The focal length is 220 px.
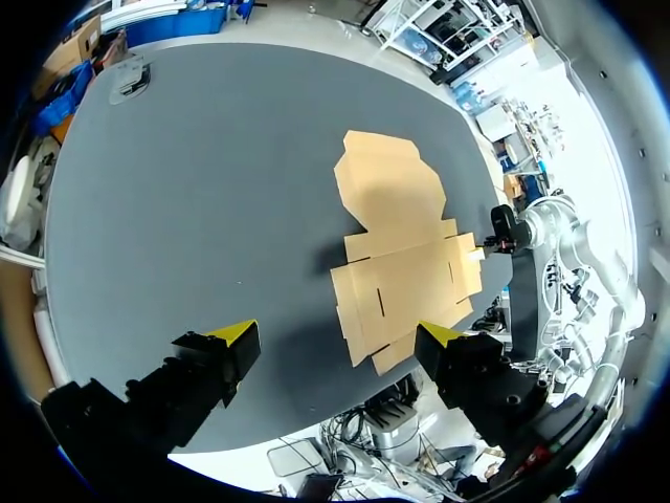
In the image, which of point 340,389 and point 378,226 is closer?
point 340,389

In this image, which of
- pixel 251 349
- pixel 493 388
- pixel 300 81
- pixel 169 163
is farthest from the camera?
pixel 300 81

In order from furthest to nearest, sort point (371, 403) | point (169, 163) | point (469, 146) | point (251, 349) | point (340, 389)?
point (371, 403) → point (469, 146) → point (340, 389) → point (169, 163) → point (251, 349)

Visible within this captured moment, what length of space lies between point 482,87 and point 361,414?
4592 mm

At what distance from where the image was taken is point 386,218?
1.145 ft

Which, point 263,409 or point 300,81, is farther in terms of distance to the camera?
point 300,81

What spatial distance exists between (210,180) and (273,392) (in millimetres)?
274

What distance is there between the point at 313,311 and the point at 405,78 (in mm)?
2868

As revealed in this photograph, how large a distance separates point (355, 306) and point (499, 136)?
4.21 metres

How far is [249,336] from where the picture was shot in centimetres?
9.1

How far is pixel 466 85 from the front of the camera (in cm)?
239.3

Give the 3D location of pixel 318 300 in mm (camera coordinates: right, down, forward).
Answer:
(-23, 69, 275)

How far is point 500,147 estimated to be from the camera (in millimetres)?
2978

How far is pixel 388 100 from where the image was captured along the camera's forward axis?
1.427 ft

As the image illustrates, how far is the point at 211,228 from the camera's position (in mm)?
228

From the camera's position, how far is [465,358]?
0.209 feet

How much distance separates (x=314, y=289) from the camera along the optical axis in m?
0.27

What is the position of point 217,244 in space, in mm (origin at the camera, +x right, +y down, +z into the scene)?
(-138, -1, 228)

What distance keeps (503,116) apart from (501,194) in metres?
2.38

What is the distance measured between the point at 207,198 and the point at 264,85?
0.747 feet

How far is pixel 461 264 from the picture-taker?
0.43 meters

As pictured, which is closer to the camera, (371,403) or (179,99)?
(179,99)

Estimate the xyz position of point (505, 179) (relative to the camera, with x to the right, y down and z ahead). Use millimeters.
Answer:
(2723, -1071, 2709)
